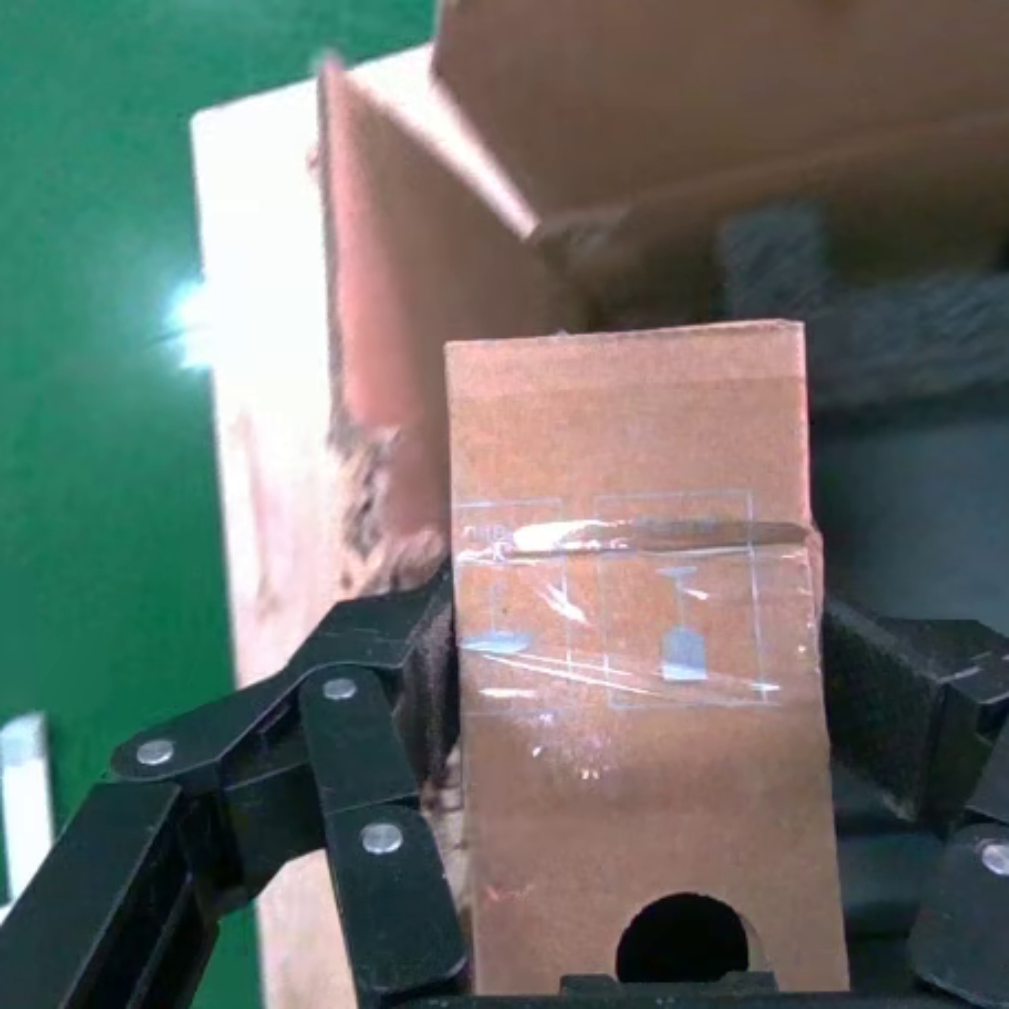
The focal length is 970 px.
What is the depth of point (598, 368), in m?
0.14
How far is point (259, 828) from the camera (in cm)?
11.1
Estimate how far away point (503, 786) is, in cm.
14.1
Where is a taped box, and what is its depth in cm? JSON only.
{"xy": [640, 883], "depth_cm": 13.7}
